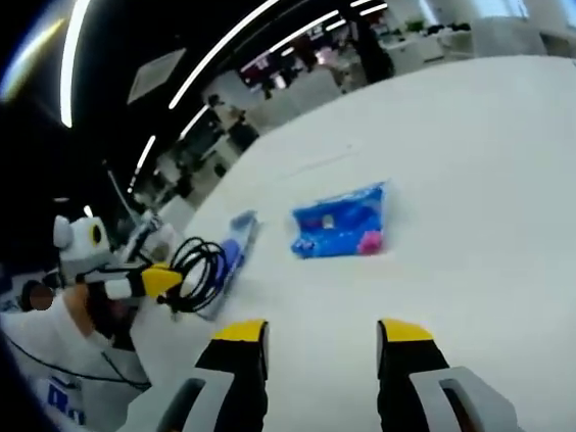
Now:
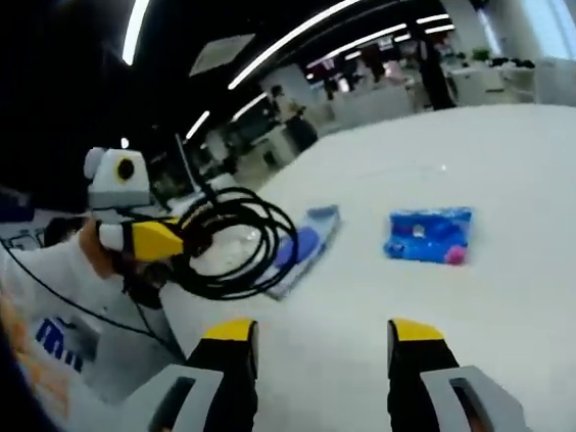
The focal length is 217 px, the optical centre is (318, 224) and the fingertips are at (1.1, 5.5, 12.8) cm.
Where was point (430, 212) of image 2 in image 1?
[339, 198]
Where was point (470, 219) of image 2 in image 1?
[381, 196]
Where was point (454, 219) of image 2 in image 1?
[364, 200]
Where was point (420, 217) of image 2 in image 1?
[326, 205]
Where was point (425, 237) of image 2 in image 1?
[336, 228]
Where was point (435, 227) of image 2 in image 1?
[346, 214]
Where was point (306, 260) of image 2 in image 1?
[228, 276]
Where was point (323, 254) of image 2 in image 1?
[242, 266]
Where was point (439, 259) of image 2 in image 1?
[352, 251]
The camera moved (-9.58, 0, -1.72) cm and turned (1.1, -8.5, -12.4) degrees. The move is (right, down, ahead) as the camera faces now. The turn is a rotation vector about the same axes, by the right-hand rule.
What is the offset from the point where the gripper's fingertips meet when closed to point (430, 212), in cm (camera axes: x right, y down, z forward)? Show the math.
Match in image 1: (339, 198)
Lens distortion: too large to triangulate
Depth by eye ≈ 29.5 cm
Right of the camera ≈ 16.9 cm
Down from the camera ≈ -1.7 cm
From the fingertips = (right, down, depth) − fingertips = (16.9, -1.7, 29.5) − (1.1, 5.5, 12.8) = (15.8, -7.2, 16.7) cm
Would the fingertips close on that exact spot? no
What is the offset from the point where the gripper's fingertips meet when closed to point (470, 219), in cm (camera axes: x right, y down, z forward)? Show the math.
Match in image 1: (381, 196)
Lens distortion: too large to triangulate
Depth by eye ≈ 24.0 cm
Right of the camera ≈ 20.5 cm
Down from the camera ≈ -0.7 cm
From the fingertips = (right, down, depth) − fingertips = (20.5, -0.7, 24.0) − (1.1, 5.5, 12.8) = (19.4, -6.2, 11.2) cm
Would the fingertips close on that exact spot? no
